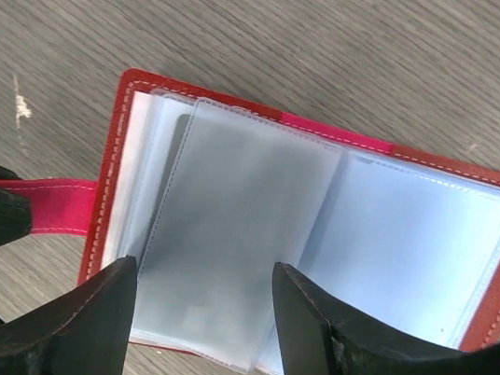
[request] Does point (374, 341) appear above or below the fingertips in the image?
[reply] below
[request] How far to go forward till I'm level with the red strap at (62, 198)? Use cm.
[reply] 1.1 cm
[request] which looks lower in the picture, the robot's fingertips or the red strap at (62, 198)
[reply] the robot's fingertips
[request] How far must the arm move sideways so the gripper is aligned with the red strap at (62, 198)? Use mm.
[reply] 46 mm left
